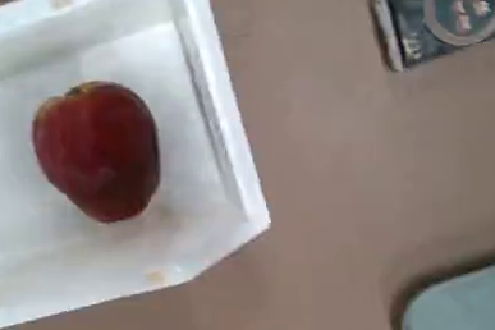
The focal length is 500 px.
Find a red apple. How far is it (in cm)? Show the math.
Pixel: (95, 132)
Endpoints: (73, 89), (130, 216)
Span in pixels = sqrt((130 - 73)^2 + (216 - 89)^2) = 139 px
Real span ≈ 8.2 cm
Depth = focal length * real span / span in pixels = 500 * 8.2 / 139 = 29.5 cm
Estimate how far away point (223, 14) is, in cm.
32.7
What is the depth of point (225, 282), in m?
0.373
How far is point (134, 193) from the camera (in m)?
0.301
